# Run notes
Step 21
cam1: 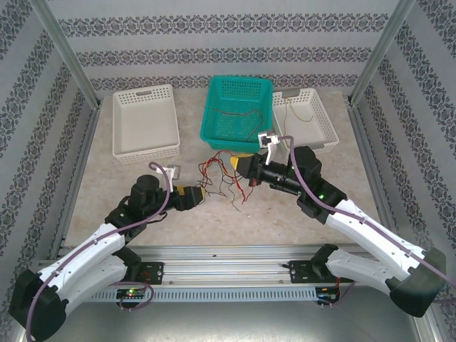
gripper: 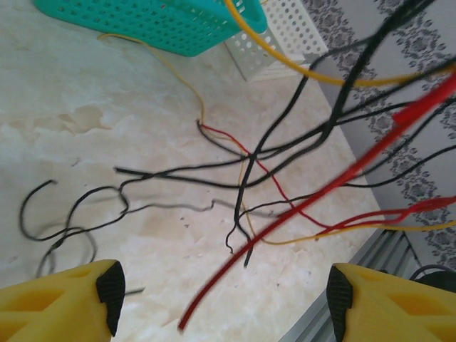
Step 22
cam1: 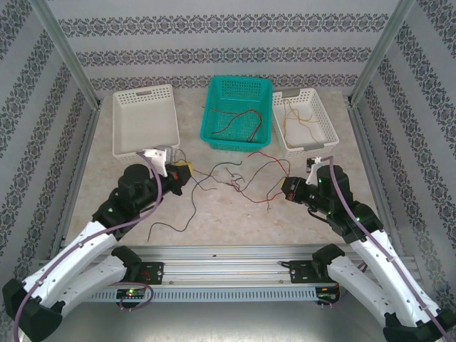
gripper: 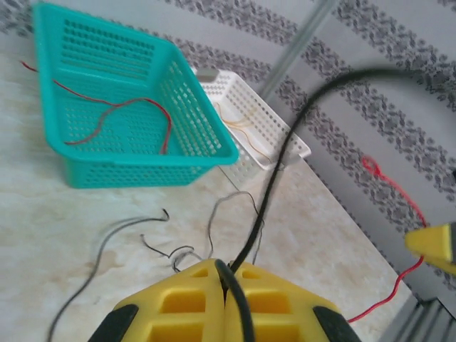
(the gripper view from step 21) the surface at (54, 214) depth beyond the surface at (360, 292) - 135 millimetres
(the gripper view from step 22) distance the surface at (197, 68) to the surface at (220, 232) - 374 millimetres
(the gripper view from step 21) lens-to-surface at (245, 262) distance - 313 millimetres
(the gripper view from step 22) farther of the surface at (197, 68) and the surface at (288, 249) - The surface at (197, 68)
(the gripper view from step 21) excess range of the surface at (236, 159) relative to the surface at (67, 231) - 161 millimetres
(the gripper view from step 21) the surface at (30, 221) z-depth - 197 millimetres
